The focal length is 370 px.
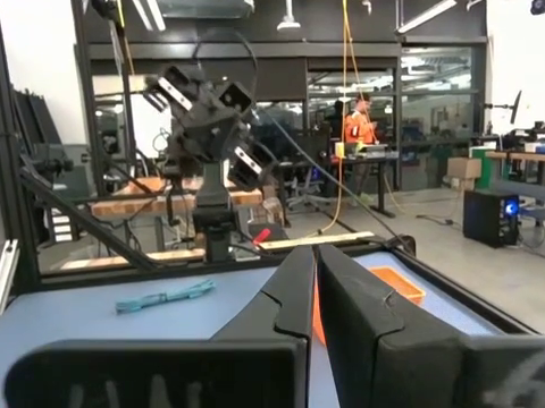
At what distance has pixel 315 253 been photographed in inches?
3.91

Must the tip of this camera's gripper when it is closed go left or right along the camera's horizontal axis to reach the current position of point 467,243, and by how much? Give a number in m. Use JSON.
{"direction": "right", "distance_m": 1.700}

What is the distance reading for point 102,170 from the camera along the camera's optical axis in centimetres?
210.8

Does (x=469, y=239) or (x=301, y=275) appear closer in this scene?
(x=301, y=275)

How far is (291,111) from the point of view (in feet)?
14.462

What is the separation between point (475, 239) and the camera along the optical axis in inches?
127.58

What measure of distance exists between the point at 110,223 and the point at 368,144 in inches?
118.57

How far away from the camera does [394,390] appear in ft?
0.169

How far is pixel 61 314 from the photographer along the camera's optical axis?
0.612 meters

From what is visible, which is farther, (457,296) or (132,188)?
(132,188)

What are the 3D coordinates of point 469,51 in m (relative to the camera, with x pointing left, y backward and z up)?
(-2.517, -4.656, 1.949)

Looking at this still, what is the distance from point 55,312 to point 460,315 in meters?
0.630

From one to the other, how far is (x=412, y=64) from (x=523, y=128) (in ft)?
5.429

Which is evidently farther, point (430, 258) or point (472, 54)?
point (472, 54)

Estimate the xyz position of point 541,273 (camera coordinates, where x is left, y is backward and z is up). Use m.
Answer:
(-1.830, -2.470, -0.476)

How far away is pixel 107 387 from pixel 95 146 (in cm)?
225.5

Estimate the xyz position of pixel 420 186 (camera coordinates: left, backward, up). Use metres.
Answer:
(-2.008, -4.999, 0.239)

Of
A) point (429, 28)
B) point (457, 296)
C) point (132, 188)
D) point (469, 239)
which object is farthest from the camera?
point (429, 28)

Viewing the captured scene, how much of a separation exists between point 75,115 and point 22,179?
3862 mm

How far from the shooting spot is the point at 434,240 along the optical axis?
333.1 cm

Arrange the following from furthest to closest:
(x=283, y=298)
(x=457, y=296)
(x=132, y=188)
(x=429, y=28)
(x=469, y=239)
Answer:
(x=429, y=28) → (x=469, y=239) → (x=132, y=188) → (x=457, y=296) → (x=283, y=298)

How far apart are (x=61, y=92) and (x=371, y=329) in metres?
4.680

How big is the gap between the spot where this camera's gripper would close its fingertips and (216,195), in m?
0.623

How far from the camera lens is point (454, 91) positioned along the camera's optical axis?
4.723 metres

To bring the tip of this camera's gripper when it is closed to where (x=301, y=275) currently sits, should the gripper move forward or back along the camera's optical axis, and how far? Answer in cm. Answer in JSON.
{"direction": "back", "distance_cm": 2.6}

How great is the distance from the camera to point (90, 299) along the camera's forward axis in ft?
2.186

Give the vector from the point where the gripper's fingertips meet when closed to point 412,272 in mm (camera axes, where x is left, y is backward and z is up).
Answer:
(-245, -576, -109)
